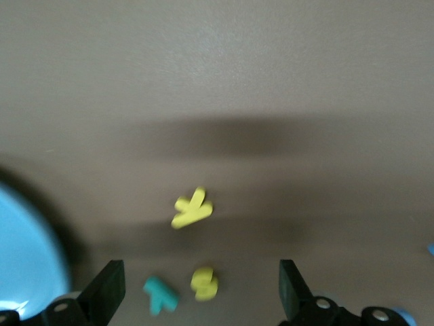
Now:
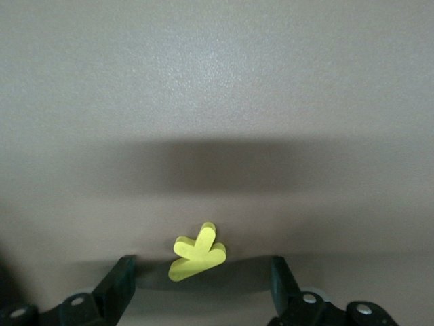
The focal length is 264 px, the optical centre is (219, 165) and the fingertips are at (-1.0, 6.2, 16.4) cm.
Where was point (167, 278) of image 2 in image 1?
[170, 226]
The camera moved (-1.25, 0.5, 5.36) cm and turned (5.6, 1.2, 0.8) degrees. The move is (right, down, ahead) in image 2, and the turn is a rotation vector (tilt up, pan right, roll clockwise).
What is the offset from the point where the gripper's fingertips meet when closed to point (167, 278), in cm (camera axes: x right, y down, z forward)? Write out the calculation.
In image 1: (170, 226)
Lens distortion: small
With the camera's turn undone = (170, 226) rotated by (-5.6, -1.2, -0.8) degrees = (164, 255)
Parallax in y = 255 - 278 = -23 px
Pixels from centre = 255 - 165 = 90 px
Depth = (focal length * move down - pixels from centre * move ahead) / parallax = (264 * 0.5 - 90 * 5.36) / (-23) = (132 - 482.4) / (-23) = -350.4 / (-23) = 15.2 cm
Right of the camera = (x - centre x) * depth / focal length = (167 - 219) * 15.2 / 264 = -3.0 cm
Down from the camera = (y - centre y) * depth / focal length = (278 - 165) * 15.2 / 264 = 6.5 cm
From the fingertips = (right, down, depth) - fingertips = (-3.0, 6.5, 15.2) - (-1.0, 6.2, 16.4) = (-2.0, 0.3, -1.2) cm
Would the fingertips close on that exact spot? yes
